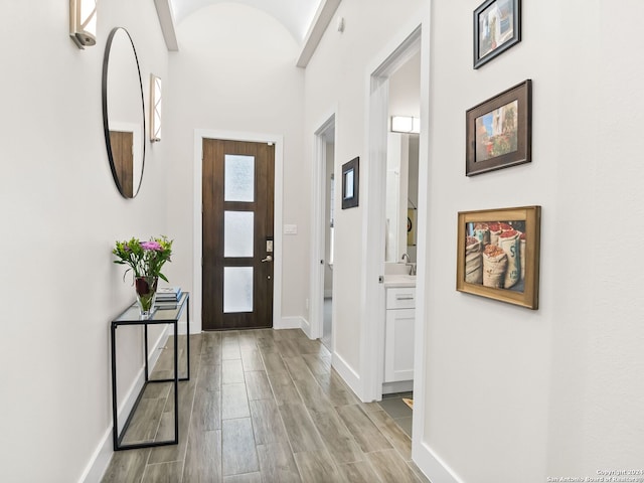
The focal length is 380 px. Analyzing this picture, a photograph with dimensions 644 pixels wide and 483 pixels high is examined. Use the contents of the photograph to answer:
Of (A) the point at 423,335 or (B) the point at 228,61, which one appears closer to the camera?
(A) the point at 423,335

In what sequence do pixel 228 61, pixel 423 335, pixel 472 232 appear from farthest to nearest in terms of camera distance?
pixel 228 61 → pixel 423 335 → pixel 472 232

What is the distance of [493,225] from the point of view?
1402mm

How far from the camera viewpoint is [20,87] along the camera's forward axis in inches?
43.5

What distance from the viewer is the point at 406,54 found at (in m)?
2.26

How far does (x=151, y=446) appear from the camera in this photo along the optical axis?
2.04 meters

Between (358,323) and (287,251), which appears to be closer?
(358,323)

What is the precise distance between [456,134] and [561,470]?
127cm

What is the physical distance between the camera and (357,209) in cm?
280

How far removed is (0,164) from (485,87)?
1.60m

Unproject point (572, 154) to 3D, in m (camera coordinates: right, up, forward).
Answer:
(0.73, 0.25, 1.11)

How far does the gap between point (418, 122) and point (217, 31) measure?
254cm

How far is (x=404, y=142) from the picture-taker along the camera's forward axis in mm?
3557

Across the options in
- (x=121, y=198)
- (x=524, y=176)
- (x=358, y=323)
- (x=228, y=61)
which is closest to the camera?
(x=524, y=176)

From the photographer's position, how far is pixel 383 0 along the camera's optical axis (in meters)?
2.38

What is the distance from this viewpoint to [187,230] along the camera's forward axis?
4.26 m

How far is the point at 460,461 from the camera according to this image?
1604mm

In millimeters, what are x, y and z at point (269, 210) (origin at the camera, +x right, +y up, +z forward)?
(-631, 367, 4527)

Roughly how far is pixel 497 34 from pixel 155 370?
129 inches

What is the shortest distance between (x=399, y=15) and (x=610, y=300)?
6.30 ft

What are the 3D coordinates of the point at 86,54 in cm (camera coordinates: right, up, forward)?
(-103, 82, 166)

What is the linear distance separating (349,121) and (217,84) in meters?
2.12
